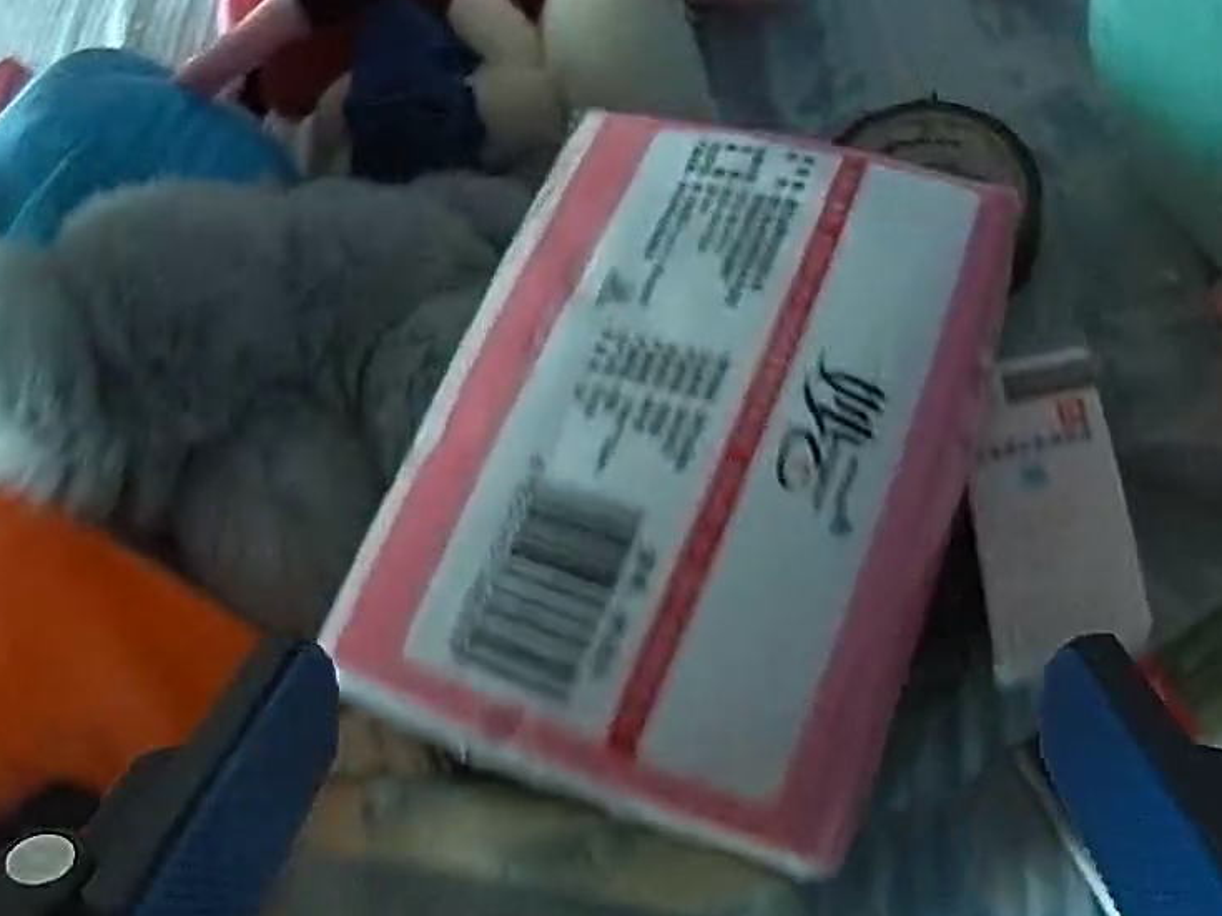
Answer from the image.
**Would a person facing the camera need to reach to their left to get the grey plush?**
no

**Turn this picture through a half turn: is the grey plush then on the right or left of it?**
right

